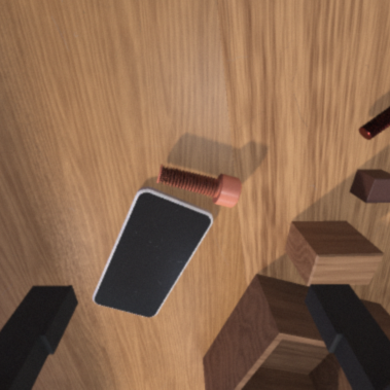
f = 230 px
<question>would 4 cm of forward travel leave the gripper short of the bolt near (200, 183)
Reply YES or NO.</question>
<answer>YES</answer>
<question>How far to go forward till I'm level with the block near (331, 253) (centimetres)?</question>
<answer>approx. 7.3 cm</answer>
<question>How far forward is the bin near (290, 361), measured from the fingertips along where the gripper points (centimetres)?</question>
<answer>approx. 11.0 cm</answer>
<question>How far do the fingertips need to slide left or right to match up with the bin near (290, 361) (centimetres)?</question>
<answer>13.5 cm right</answer>
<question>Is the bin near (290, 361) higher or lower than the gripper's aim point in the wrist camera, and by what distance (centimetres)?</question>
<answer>27.9 cm down</answer>
